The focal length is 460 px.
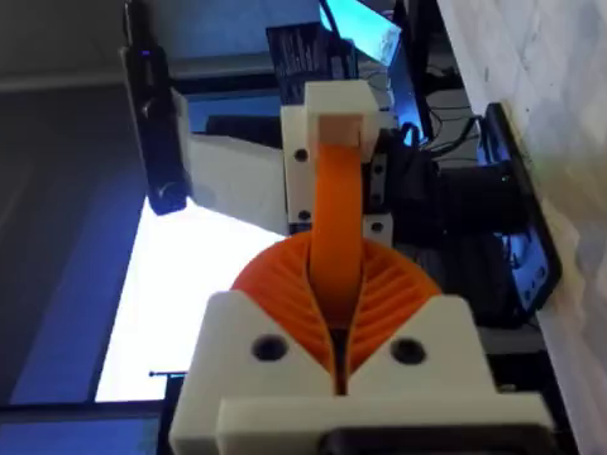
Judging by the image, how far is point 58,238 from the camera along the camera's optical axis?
2.77m

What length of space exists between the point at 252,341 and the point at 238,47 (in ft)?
13.37

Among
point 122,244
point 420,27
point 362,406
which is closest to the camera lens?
point 362,406

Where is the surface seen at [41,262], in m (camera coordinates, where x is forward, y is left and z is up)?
(2.680, 1.475, -0.195)

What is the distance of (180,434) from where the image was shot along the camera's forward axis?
0.10 m

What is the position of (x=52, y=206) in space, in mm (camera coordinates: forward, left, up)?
(2907, 1534, 130)

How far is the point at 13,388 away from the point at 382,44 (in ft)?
7.41

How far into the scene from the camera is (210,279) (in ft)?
8.45

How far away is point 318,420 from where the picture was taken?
9.5cm

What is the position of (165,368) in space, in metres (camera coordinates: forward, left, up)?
(2.311, 0.676, -0.691)

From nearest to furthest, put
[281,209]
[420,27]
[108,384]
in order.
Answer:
[281,209]
[420,27]
[108,384]

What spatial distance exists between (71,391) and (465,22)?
2.35 meters

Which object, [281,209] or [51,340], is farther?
[51,340]

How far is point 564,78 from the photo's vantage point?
1.106 ft

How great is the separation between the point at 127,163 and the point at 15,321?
1151mm

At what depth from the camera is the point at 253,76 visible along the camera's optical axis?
13.176ft

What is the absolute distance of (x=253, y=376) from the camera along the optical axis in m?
0.11

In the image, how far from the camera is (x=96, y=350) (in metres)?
2.36

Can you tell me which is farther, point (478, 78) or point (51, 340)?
point (51, 340)

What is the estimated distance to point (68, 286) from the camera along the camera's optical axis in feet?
8.48

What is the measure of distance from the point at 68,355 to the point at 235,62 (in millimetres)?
2684

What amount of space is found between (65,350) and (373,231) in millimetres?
2477

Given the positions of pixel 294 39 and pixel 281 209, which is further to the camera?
pixel 294 39
